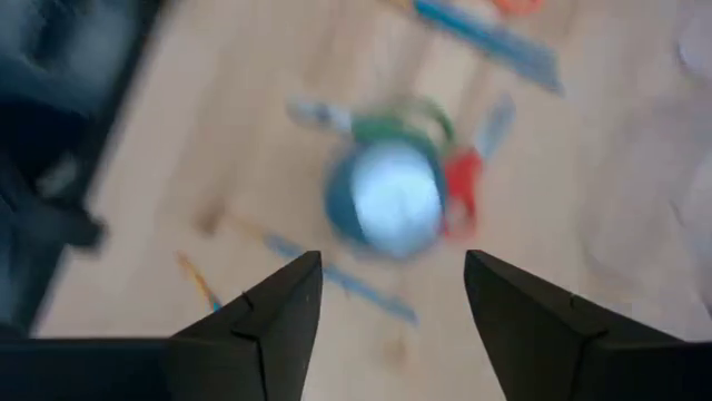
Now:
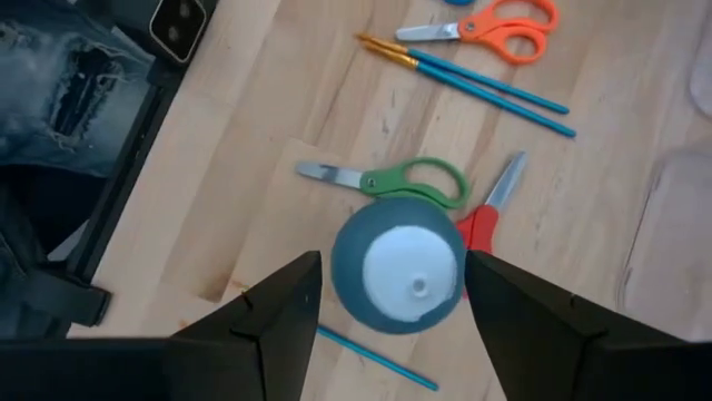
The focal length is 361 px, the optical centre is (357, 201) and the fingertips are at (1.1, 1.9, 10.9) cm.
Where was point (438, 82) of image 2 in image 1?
[431, 29]
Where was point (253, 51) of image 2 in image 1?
out of view
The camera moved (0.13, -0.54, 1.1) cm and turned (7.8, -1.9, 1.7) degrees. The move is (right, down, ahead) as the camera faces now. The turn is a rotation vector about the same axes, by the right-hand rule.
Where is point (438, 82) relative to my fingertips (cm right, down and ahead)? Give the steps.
Same point in image 1: (431, 29)
Lens distortion: small
Without the rotation = (431, 29) rotated by (-7.8, 1.9, -1.7) degrees = (435, 83)
Disparity in x = 435 − 438 = -3 px, too small to triangulate
Depth by eye ≈ 27.1 cm
Right of the camera = (x − centre x) × depth / focal length = (438 − 357) × 27.1 / 361 = 6.1 cm
Down from the camera = (y − centre y) × depth / focal length = (82 − 201) × 27.1 / 361 = -8.9 cm
From the fingertips = (right, down, depth) − fingertips = (6.1, -8.9, 27.1) − (1.1, 1.9, 10.9) = (5.0, -10.8, 16.2) cm
Would the fingertips close on that exact spot? no
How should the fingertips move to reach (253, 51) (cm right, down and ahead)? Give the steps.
Same point in image 1: out of view, so can't triangulate
Depth by eye ≈ 26.9 cm
Right of the camera ≈ -7.9 cm
Down from the camera ≈ -11.3 cm
From the fingertips = (right, down, depth) − fingertips = (-7.9, -11.3, 26.9) − (1.1, 1.9, 10.9) = (-9.0, -13.2, 16.0) cm
Would the fingertips close on that exact spot? no
